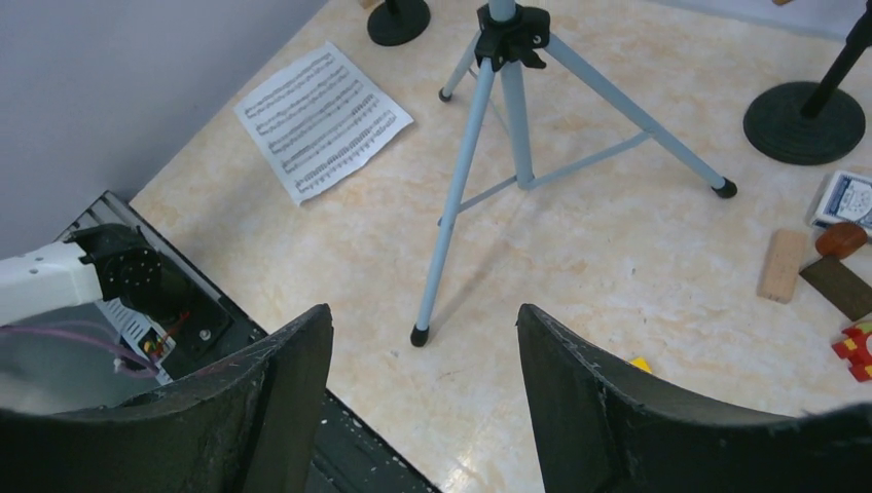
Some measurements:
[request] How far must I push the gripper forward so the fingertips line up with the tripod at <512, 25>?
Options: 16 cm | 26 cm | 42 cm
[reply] 26 cm
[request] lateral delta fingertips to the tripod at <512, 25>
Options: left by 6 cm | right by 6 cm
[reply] right by 6 cm
